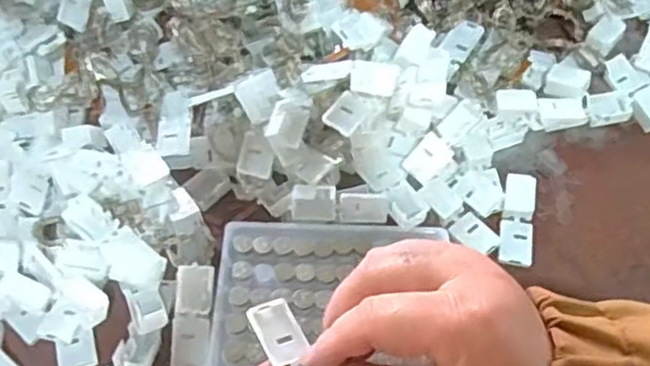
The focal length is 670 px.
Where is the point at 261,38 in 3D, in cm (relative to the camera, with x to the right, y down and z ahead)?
(-4.0, -9.2, 43.5)

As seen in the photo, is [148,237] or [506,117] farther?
[506,117]

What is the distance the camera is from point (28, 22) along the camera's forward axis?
47.2cm

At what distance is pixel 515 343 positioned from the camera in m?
0.235

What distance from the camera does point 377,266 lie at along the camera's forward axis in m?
0.260

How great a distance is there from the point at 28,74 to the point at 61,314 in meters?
0.162

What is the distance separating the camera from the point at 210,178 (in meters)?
0.413

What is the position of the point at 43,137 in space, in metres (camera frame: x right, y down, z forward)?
(-0.174, -0.028, 0.420)

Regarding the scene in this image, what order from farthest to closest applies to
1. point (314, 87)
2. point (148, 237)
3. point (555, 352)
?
point (314, 87) > point (148, 237) > point (555, 352)

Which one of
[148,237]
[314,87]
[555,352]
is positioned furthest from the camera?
[314,87]

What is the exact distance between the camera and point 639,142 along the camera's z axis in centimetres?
43.5

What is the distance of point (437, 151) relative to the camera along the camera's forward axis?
40.8 centimetres

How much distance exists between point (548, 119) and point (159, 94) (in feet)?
0.817

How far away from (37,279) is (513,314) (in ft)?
0.853

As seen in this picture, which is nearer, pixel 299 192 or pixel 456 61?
pixel 299 192

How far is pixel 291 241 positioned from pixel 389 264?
0.136m

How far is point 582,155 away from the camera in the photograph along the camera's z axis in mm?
428

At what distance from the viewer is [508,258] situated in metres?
0.388

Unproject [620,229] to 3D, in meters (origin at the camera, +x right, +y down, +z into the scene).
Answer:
(0.178, 0.028, 0.401)

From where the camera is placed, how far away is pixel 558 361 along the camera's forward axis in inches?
9.45

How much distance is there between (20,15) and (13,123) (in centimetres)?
8.7

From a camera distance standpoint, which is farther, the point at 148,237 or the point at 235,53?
the point at 235,53
